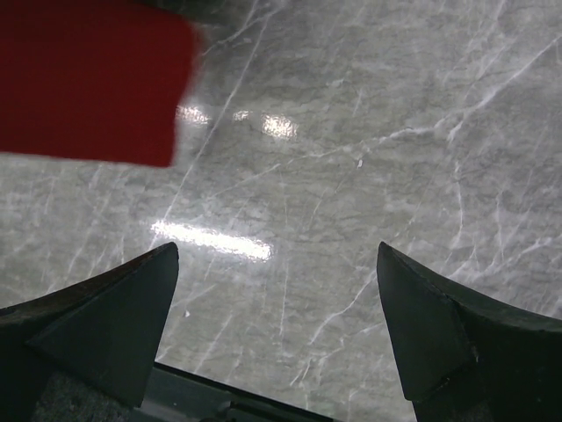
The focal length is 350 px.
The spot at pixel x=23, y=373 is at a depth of 6.4 centimetres.
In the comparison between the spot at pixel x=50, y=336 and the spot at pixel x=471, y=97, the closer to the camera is the spot at pixel x=50, y=336.
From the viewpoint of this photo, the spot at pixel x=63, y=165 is 42.8 centimetres away.
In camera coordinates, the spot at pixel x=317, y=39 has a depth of 34.6 centimetres.
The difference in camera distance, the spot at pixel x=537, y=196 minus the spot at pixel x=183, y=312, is -9.5 centimetres.
